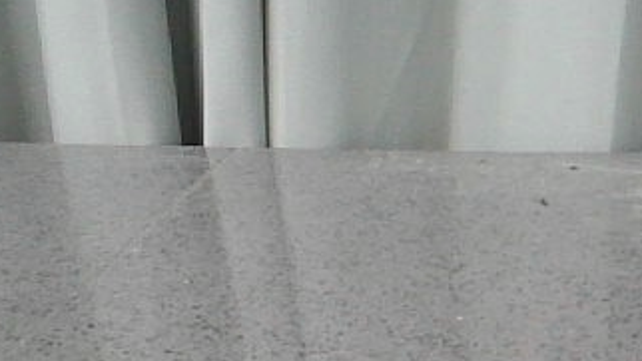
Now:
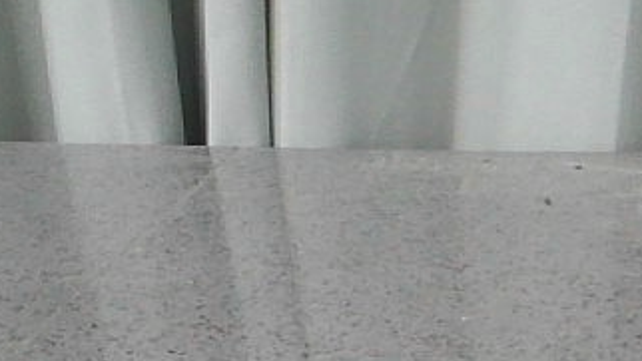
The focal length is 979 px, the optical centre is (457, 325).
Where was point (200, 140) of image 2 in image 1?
[196, 141]
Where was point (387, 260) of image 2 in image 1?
[383, 260]
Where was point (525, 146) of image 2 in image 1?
[521, 146]
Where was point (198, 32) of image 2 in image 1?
[194, 33]
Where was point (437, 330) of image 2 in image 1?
[433, 329]
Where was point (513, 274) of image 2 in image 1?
[508, 274]
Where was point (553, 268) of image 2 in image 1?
[548, 268]
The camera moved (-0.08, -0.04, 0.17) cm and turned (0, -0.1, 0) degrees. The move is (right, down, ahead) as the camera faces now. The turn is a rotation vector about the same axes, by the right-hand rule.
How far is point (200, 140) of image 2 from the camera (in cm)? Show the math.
In image 1: (196, 141)
Lens distortion: small
With the camera's turn undone = (196, 141) rotated by (0, 0.1, 0) degrees = (198, 141)
Disparity in x = 198 − 200 = -2 px, too small to triangulate
Estimated depth ≈ 68.6 cm
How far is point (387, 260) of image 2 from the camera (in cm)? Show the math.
In image 1: (383, 260)
Lens distortion: small
With the camera's turn undone = (383, 260) rotated by (0, 0.1, 0) degrees = (385, 260)
Disparity in x = 385 − 387 = -2 px, too small to triangulate
Estimated depth ≈ 46.7 cm
